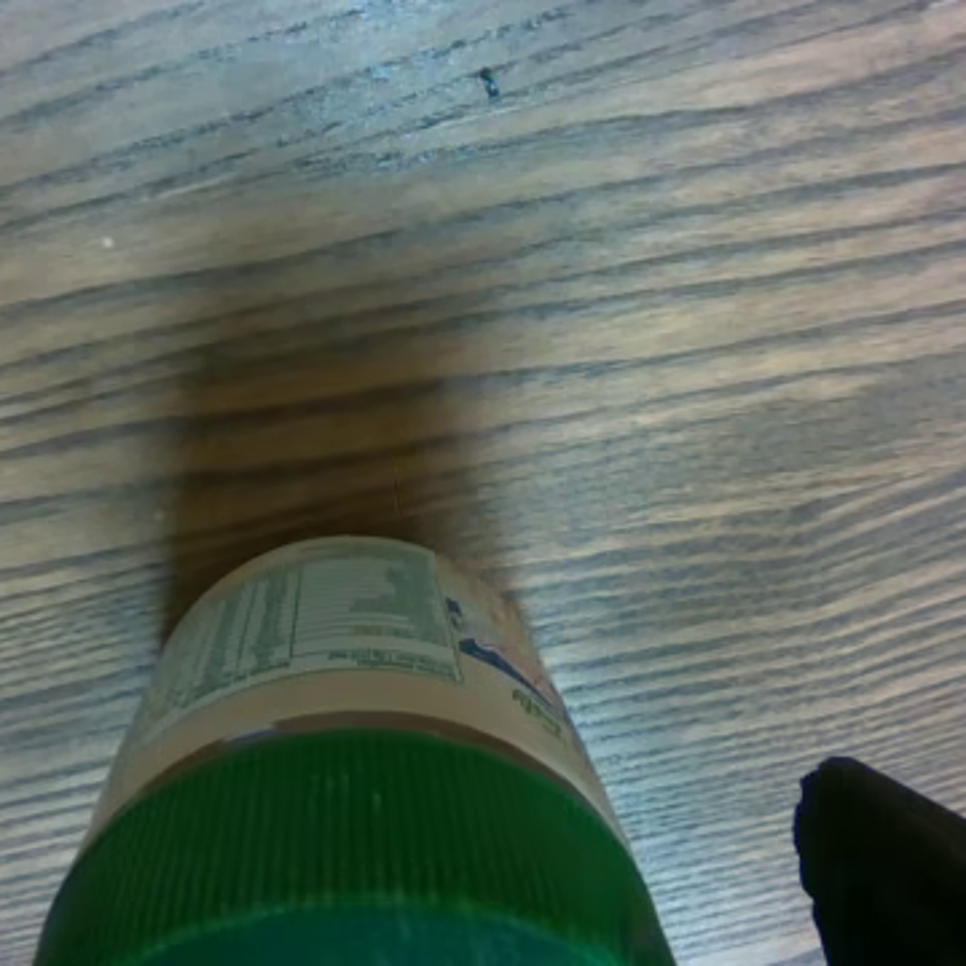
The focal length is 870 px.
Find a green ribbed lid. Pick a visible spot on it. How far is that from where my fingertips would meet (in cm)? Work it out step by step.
Where the fingertips would meet: at (382, 797), depth: about 9.5 cm
Green ribbed lid: at (347, 846), depth: about 7.3 cm
Forward = object depth - fingertip depth = 7.3 - 9.5 = -2.2 cm
Right of the fingertips: about -0.3 cm
Down from the fingertips: about -0.4 cm
Distance = sqrt(forward^2 + right^2 + down^2) = sqrt((-2.2)^2 + (-0.3)^2 + (-0.4)^2) = 2.3 cm
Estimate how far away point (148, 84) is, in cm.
12.6
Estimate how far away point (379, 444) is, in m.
0.142
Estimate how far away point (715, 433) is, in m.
0.145
